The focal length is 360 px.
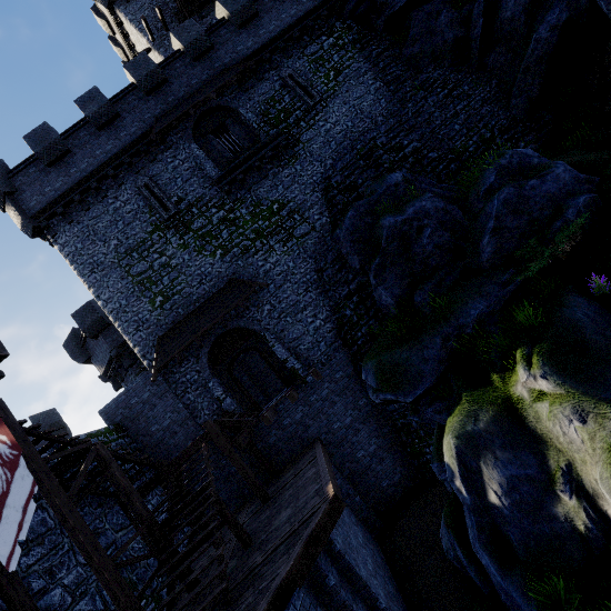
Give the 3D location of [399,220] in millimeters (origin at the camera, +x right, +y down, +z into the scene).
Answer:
(3386, -3091, 13018)

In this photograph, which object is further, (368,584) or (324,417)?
(324,417)

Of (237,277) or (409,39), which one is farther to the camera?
(409,39)

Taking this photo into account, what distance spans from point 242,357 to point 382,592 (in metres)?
14.6

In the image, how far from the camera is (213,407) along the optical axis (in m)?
15.4

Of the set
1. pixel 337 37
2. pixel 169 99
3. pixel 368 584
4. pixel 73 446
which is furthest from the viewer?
pixel 337 37

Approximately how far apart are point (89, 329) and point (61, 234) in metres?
5.79

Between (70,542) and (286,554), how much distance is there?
596 centimetres

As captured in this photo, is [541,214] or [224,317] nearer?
[541,214]

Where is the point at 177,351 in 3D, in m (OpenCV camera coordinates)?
(-5.51, 1.97, 15.03)

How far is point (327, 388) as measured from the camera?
15.6 meters

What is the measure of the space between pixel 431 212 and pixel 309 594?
38.2ft

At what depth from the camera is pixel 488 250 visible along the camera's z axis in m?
11.7

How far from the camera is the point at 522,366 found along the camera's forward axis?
859 centimetres

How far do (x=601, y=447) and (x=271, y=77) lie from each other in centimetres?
1990

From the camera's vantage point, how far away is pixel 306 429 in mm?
15268

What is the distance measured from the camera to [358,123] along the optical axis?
17929mm

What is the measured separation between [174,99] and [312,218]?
9.34m

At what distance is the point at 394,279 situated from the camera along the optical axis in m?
13.3

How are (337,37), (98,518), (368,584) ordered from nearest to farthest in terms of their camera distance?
(368,584) → (98,518) → (337,37)

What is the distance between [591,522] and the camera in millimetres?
6937

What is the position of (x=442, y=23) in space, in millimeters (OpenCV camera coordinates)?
(6641, -13704, 17359)

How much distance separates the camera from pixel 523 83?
16.3 m
